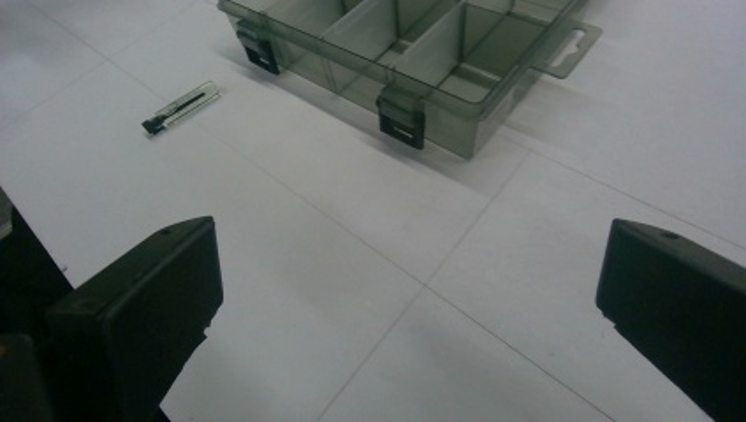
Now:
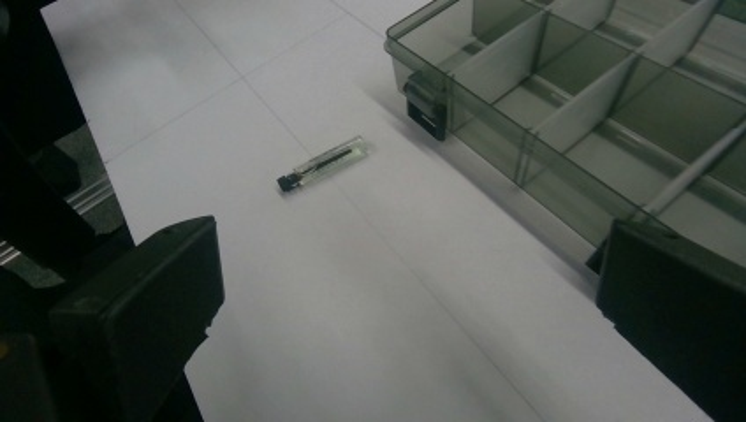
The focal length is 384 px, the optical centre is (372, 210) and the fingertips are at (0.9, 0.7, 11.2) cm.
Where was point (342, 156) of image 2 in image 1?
[198, 99]
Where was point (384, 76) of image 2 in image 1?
[231, 38]
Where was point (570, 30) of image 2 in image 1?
out of view
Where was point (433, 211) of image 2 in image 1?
[274, 125]
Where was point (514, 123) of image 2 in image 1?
[309, 36]
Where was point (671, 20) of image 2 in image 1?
out of view
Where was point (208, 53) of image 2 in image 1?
[73, 45]
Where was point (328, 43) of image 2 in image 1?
[183, 22]
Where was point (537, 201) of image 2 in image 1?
[350, 101]
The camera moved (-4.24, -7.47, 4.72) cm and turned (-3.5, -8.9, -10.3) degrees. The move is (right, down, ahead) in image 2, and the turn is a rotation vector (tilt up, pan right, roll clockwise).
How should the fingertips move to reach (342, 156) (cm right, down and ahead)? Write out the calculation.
In image 1: (198, 99)
Lens distortion: small
Corrected for the turn = (198, 99) rotated by (3.5, 8.9, 10.3) degrees = (286, 56)
Shift in y = 56 - 156 = -100 px
Pixels from centre = 56 - 210 = -154 px
Depth = (focal length * move down - pixels from centre * move ahead) / shift = (384 * (-7.47) - (-154) * 4.72) / (-100) = (-2868.48 - (-726.88)) / (-100) = -2141.6 / (-100) = 21.4 cm
Right of the camera = (x - centre x) * depth / focal length = (342 - 372) * 21.4 / 384 = -1.7 cm
Down from the camera = (y - centre y) * depth / focal length = (156 - 210) * 21.4 / 384 = -3.0 cm
Offset = (right, down, depth) - fingertips = (-1.7, -3.0, 21.4) - (0.9, 0.7, 11.2) = (-2.6, -3.7, 10.2) cm
Would the fingertips close on that exact spot? no
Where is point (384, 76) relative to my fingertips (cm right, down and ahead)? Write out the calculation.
In image 1: (231, 38)
Lens distortion: small
Corrected for the turn = (231, 38) rotated by (3.5, 8.9, 10.3) degrees = (326, -1)
Shift in y = -1 - 76 = -77 px
Pixels from centre = -1 - 210 = -211 px
Depth = (focal length * move down - pixels from centre * move ahead) / shift = (384 * (-7.47) - (-211) * 4.72) / (-77) = (-2868.48 - (-995.92)) / (-77) = -1872.56 / (-77) = 24.3 cm
Right of the camera = (x - centre x) * depth / focal length = (384 - 372) * 24.3 / 384 = 0.8 cm
Down from the camera = (y - centre y) * depth / focal length = (76 - 210) * 24.3 / 384 = -8.5 cm
Offset = (right, down, depth) - fingertips = (0.8, -8.5, 24.3) - (0.9, 0.7, 11.2) = (-0.1, -9.2, 13.1) cm
Would the fingertips close on that exact spot? no
